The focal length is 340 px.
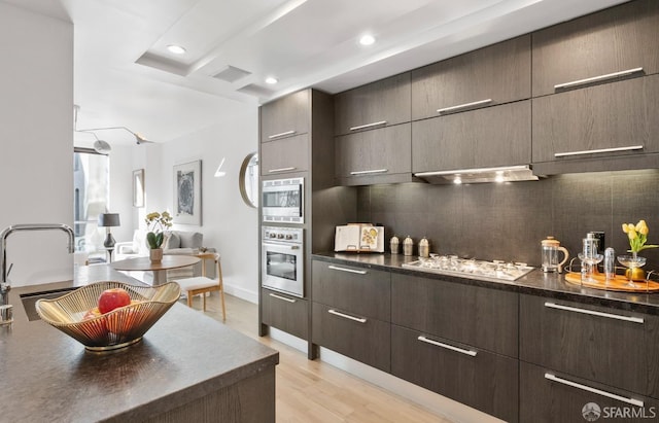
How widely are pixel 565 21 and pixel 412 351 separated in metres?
2.11

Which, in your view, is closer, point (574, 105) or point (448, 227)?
point (574, 105)

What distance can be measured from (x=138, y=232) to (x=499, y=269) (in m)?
6.62

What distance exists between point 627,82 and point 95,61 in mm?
3515

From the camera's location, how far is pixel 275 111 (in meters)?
3.20

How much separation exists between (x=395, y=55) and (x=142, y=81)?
256 cm

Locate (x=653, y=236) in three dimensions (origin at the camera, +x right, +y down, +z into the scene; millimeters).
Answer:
(1730, 132, 1798)

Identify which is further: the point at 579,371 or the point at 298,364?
the point at 298,364

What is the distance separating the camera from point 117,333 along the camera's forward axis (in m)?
0.92

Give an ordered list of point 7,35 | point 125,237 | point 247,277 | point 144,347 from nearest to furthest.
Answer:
point 144,347, point 7,35, point 247,277, point 125,237

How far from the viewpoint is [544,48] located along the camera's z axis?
189cm

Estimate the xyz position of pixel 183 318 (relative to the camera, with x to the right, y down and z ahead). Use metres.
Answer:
(-0.53, 0.39, 1.22)

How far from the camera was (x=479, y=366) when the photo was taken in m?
1.90

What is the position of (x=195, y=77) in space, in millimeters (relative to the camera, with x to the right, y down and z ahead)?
(-1139, -1135, 2854)

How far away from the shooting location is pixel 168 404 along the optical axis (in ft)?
2.41

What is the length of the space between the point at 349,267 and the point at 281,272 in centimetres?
83

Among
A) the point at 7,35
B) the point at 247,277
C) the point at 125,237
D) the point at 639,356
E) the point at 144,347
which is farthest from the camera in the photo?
the point at 125,237

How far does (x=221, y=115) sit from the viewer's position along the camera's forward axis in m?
4.77

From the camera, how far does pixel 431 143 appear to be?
2.36 meters

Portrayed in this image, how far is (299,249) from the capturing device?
294 centimetres

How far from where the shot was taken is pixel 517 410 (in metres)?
1.77

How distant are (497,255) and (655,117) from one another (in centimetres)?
114

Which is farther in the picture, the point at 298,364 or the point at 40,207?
the point at 298,364
